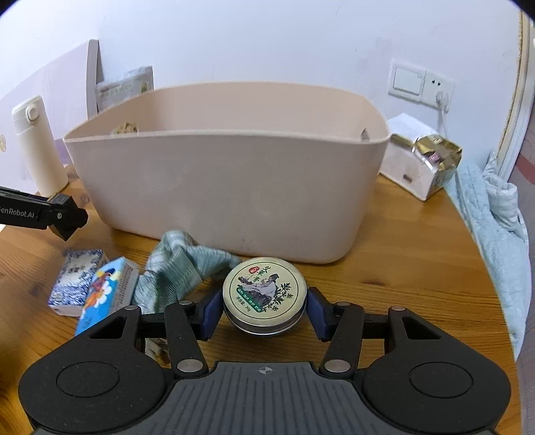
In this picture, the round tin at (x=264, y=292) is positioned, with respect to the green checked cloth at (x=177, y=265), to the right.
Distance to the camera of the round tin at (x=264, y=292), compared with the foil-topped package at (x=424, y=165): closer.
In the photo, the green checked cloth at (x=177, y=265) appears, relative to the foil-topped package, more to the left.
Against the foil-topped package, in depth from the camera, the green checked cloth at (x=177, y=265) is closer.
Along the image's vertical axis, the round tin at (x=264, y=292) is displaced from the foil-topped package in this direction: down.
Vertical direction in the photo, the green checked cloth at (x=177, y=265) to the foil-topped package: up.
